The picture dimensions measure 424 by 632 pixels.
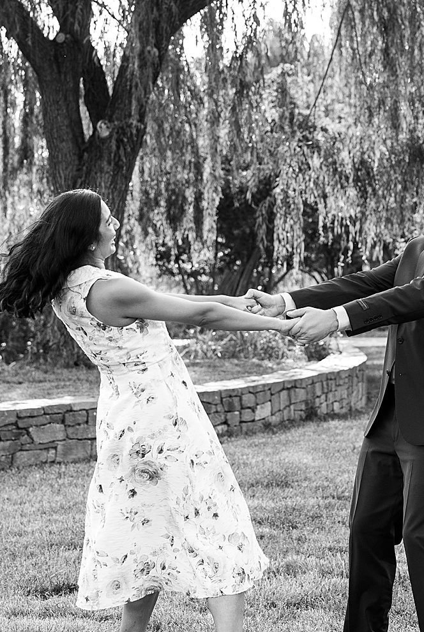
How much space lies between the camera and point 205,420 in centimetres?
448

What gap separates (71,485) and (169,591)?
3839 millimetres

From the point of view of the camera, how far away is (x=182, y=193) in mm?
12184

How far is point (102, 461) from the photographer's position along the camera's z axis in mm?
4315

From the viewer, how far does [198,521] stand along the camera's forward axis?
4.22m

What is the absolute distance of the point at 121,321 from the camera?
419 cm

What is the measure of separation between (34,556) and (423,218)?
6754 mm

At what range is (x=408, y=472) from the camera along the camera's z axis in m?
4.22

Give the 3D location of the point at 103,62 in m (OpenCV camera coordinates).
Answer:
(-1.00, -2.31, 10.57)

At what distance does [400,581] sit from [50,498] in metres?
2.90

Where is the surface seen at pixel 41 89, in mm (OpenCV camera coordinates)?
(-1534, -2035, 10481)

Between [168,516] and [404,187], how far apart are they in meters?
7.28

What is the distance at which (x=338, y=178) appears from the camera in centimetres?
1285

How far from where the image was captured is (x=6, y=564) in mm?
6217

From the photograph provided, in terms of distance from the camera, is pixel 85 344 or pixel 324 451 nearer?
pixel 85 344

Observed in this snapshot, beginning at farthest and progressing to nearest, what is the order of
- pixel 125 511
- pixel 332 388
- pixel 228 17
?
pixel 332 388
pixel 228 17
pixel 125 511

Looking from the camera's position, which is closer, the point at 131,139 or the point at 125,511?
the point at 125,511

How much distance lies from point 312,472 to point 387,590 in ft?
13.5

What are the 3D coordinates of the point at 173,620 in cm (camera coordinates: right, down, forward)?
(-16, 127, 519)

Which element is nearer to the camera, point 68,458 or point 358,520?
point 358,520

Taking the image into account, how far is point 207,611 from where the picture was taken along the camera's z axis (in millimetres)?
5353

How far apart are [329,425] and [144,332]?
725 cm

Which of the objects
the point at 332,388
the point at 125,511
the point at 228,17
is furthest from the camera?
the point at 332,388
